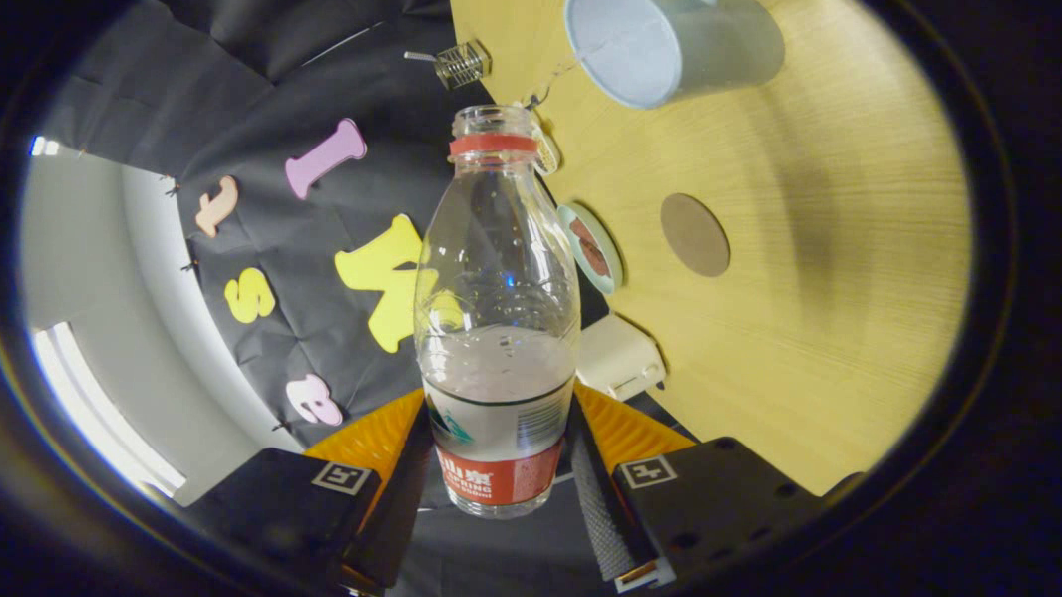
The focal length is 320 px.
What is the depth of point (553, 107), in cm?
39.2
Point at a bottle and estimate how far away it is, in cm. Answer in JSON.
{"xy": [495, 317], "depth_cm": 9.3}
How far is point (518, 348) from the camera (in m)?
0.094
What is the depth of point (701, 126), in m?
0.192
